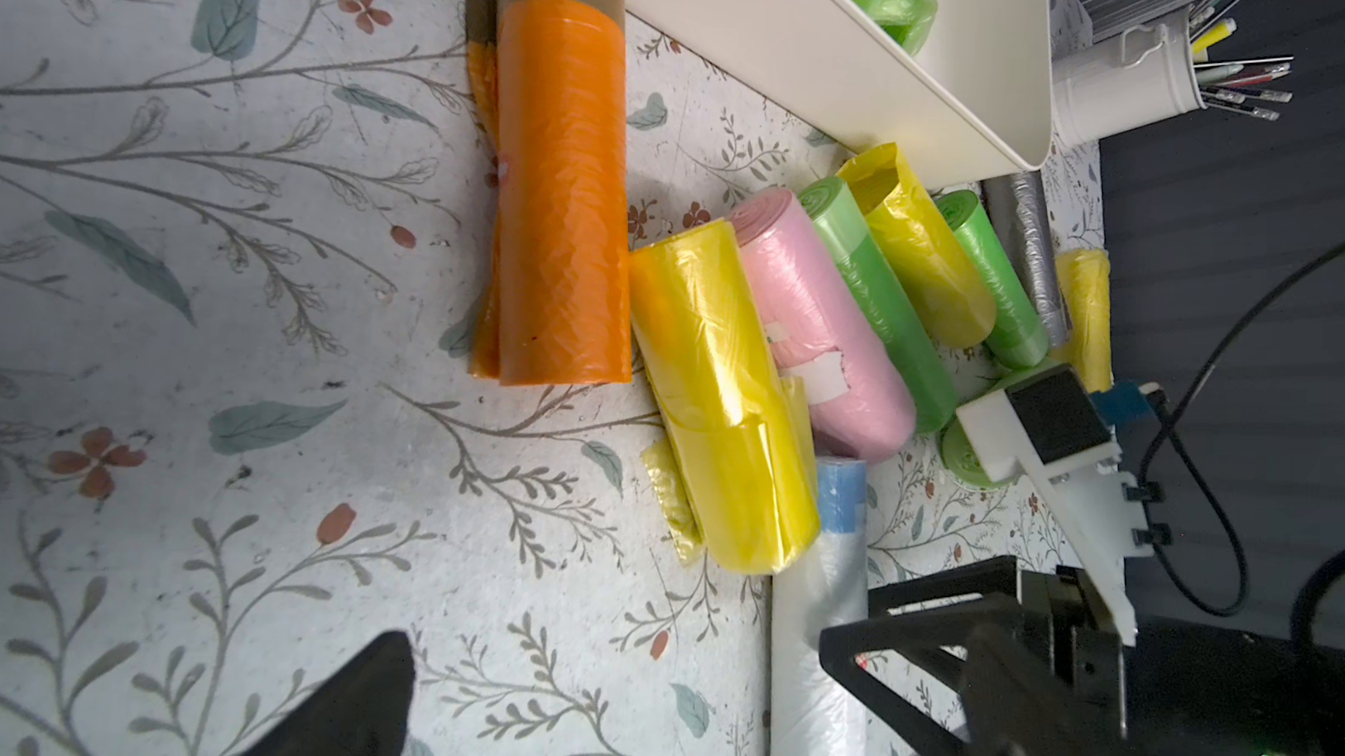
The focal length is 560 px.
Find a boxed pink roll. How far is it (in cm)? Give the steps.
Position in the image: (825, 344)
Edges: (744, 202), (887, 458)
Size in the image = √((887 − 744)² + (458 − 202)²) = 293 px
True size ≈ 13.8 cm
Depth = focal length × true size ÷ size in the image = 560 × 13.8 ÷ 293 = 26.4 cm
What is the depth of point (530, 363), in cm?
17.1
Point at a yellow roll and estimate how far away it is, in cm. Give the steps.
Position in the image: (737, 427)
Edges: (674, 236), (786, 565)
Size in the image = √((786 − 674)² + (565 − 236)²) = 348 px
True size ≈ 12.3 cm
Depth = focal length × true size ÷ size in the image = 560 × 12.3 ÷ 348 = 19.8 cm
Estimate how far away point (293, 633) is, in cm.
15.4
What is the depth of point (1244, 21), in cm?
64.3
